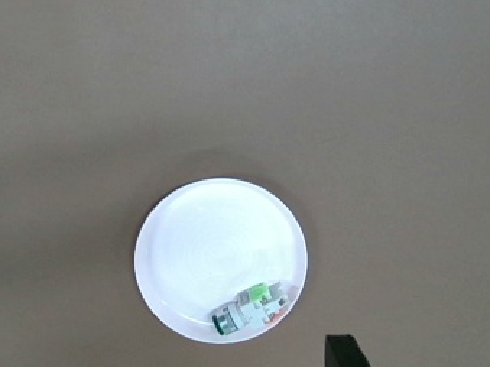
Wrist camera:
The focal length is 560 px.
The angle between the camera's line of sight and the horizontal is 77 degrees.
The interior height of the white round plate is 1.2 centimeters.
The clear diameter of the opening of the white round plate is 17.1 centimeters.
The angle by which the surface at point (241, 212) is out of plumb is 87 degrees.
